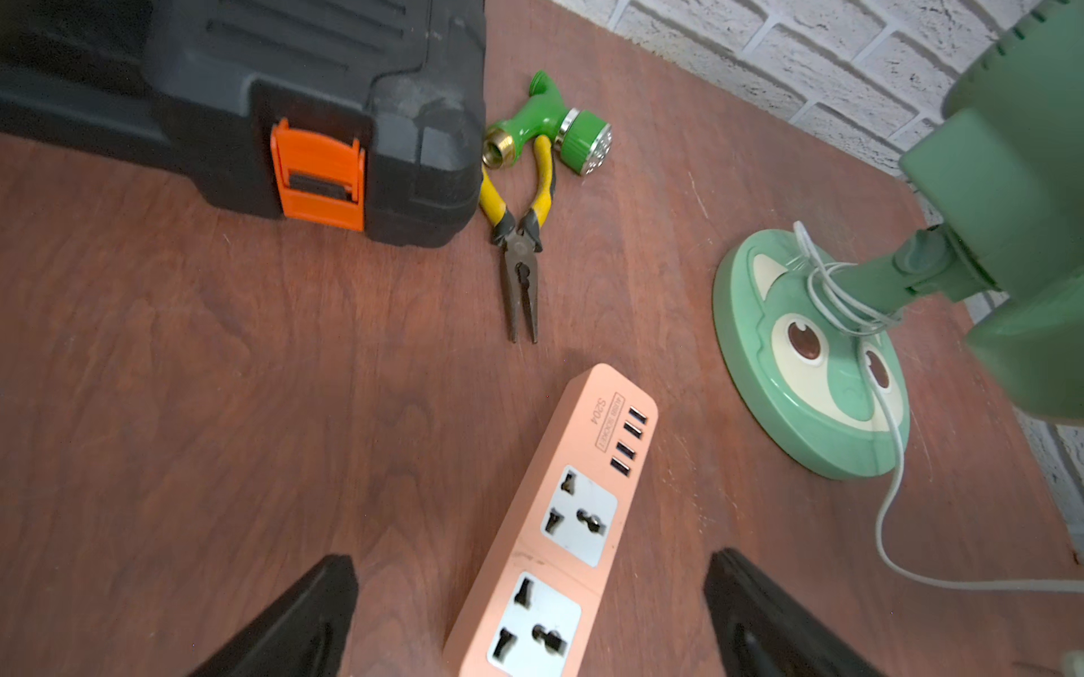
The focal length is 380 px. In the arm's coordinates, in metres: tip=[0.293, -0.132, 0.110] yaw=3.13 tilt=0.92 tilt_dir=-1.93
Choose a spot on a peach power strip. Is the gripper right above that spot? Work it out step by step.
Peach power strip: at (525, 621)
Spot straight below the gripper: (447, 532)
Error right in the picture ≈ 0.028 m
Error up in the picture ≈ -0.031 m
Picture right, in the arm's axes = (cos(yaw), sin(yaw)) = (cos(3.13), sin(3.13)) = (-1.000, 0.012)
Picture up, in the arm's axes = (-sin(yaw), cos(yaw)) = (-0.012, -1.000)
Move = error right × picture right + error up × picture up = 0.028 × (-1.000, 0.012) + (-0.031) × (-0.012, -1.000) = (-0.028, 0.031) m
Target = tip + move = (0.293, -0.132) + (-0.028, 0.031) = (0.265, -0.101) m
Distance to move = √((-0.028)² + 0.031²) = 0.042 m
Lined up (within 0.02 m)? 0.042 ≥ 0.02, so no
